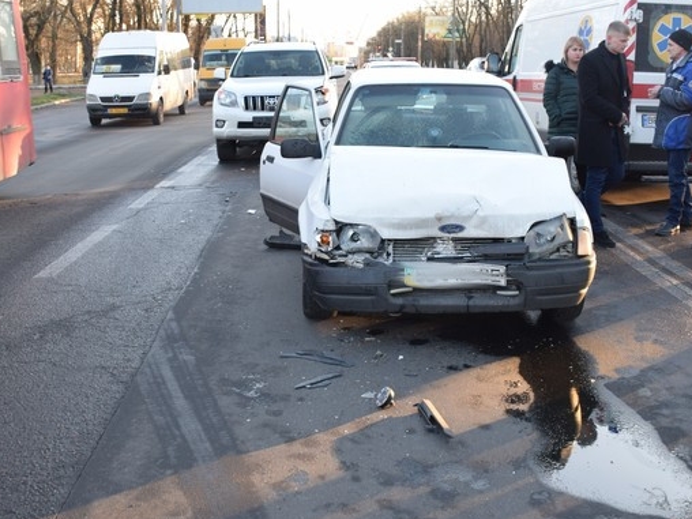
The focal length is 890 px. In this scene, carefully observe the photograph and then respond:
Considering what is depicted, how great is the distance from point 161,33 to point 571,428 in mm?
25522

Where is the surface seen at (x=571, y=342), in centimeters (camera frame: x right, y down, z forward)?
(145, 54, 579)

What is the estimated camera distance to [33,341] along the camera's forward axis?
579 cm

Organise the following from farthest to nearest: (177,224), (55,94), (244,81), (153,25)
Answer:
(153,25), (55,94), (244,81), (177,224)

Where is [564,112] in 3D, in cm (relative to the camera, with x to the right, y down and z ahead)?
(220, -148, 909)

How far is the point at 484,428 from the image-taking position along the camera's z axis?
444cm

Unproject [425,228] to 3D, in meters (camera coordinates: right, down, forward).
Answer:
(0.48, -0.19, 5.43)

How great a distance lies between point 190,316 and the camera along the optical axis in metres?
6.35

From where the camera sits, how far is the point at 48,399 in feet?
15.7

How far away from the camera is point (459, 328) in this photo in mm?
6033

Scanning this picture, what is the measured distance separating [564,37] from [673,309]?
6934 mm

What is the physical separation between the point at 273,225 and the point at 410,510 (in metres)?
6.40

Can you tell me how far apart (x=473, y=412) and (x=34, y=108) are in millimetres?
35609

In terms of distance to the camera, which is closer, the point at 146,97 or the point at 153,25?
the point at 146,97

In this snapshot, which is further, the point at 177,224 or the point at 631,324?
the point at 177,224

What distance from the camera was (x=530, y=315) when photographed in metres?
6.33

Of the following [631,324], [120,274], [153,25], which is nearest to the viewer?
[631,324]

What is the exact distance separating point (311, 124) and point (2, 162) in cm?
453

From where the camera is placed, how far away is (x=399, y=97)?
6934 mm

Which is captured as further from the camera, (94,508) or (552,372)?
(552,372)

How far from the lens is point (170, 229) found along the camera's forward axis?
960cm

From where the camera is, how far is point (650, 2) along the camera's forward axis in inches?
416

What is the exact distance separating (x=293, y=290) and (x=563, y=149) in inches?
90.9
